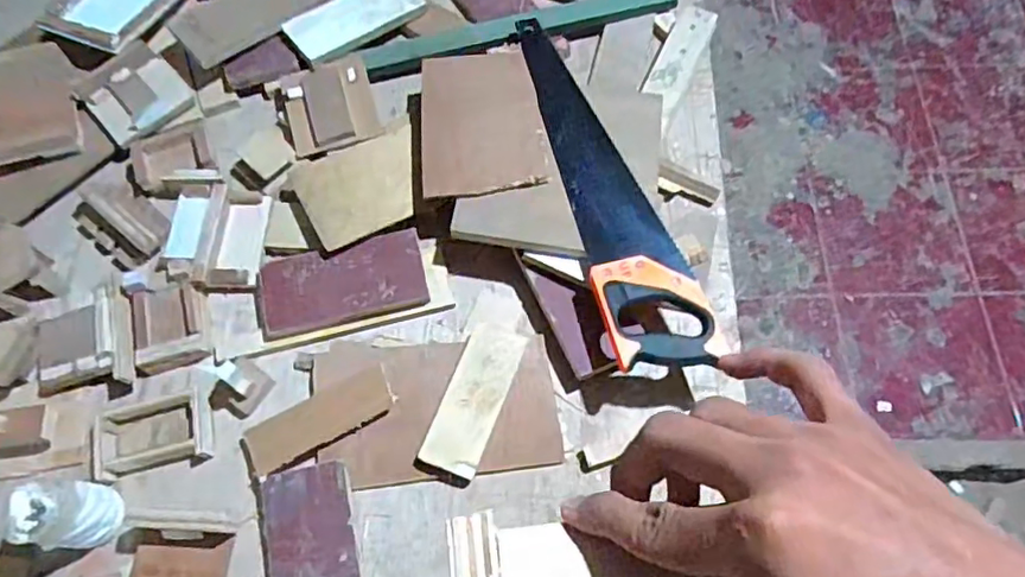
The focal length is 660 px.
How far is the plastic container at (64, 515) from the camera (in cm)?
67.1
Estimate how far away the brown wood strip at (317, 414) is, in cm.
73.9
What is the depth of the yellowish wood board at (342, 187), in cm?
85.2
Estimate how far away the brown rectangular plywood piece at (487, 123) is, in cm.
83.6
